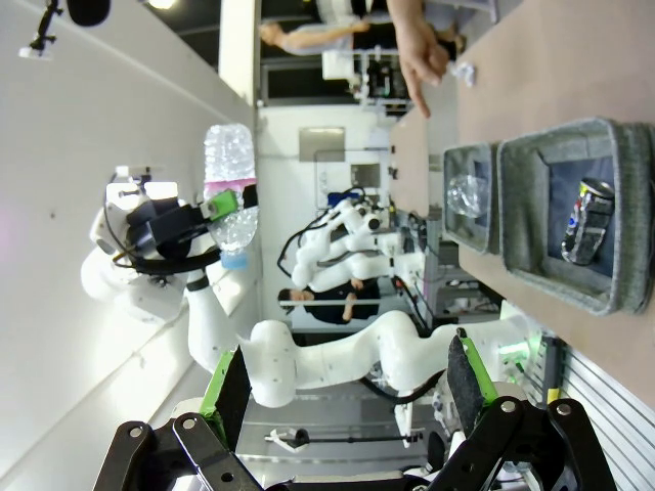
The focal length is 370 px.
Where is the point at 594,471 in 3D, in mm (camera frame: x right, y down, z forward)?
(66, 53, 63)

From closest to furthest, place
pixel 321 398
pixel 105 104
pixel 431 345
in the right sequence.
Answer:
pixel 431 345 < pixel 105 104 < pixel 321 398

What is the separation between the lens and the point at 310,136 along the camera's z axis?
5.991 m

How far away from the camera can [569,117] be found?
0.462 metres

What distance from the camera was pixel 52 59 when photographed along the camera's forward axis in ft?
4.611

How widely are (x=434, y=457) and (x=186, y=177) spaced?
11.030ft

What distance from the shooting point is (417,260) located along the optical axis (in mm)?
1956

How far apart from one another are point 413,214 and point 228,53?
506.7 centimetres

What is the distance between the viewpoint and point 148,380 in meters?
2.386

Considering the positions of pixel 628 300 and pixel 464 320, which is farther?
pixel 464 320

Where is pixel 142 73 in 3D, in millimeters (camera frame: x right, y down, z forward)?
(-1396, -1376, 2392)

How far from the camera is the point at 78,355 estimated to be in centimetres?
168.4

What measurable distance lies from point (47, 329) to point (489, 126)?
2.005 meters

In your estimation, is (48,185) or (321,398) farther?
(321,398)

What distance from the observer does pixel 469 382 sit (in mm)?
116

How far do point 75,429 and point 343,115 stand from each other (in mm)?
5727

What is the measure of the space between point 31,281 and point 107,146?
3.478 feet

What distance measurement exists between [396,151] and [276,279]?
4099 mm

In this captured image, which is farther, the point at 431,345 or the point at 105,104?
the point at 105,104

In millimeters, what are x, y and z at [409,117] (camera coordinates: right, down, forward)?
(482, -782, 2018)

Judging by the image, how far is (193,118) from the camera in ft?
11.387

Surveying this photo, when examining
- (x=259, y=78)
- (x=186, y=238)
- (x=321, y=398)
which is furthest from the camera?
(x=259, y=78)

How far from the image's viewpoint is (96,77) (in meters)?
1.840
